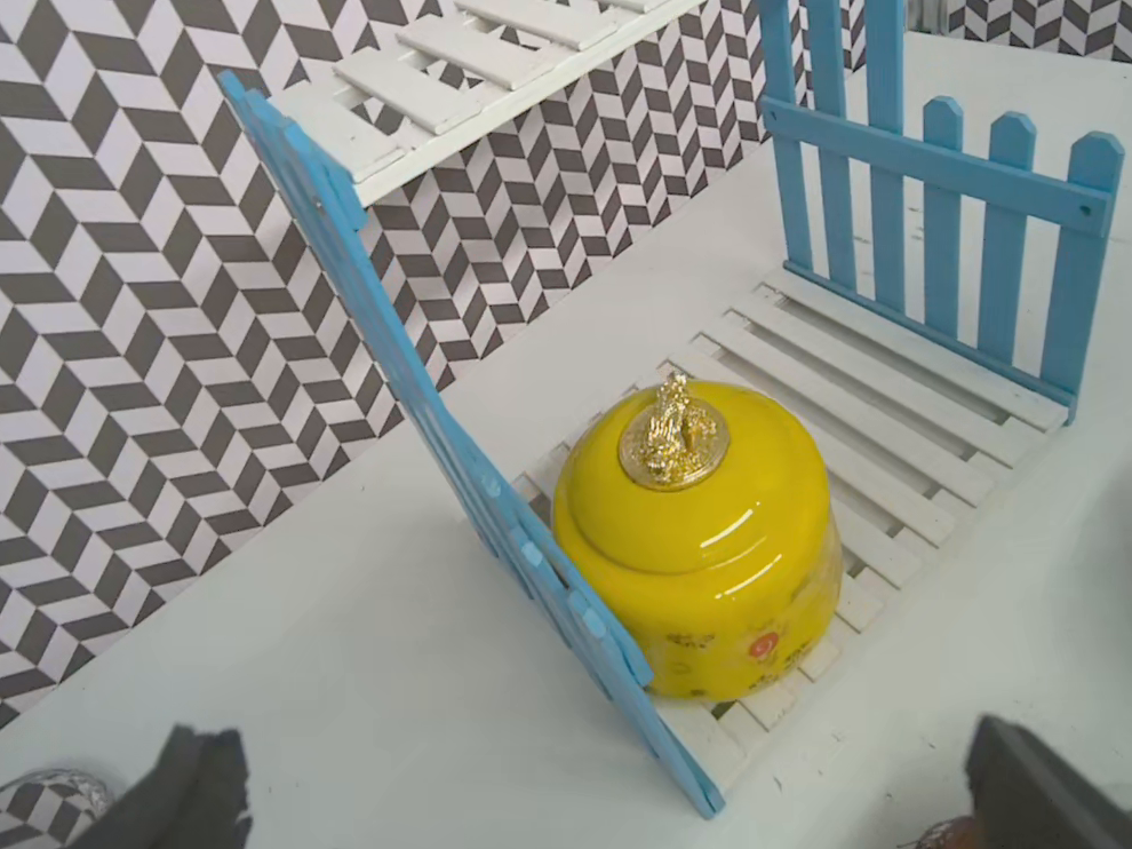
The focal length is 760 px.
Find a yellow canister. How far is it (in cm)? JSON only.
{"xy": [695, 525], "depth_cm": 32.7}
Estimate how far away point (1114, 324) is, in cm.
47.6
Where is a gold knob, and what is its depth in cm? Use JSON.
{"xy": [672, 444], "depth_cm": 33.8}
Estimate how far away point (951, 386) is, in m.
0.464
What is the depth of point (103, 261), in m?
0.441
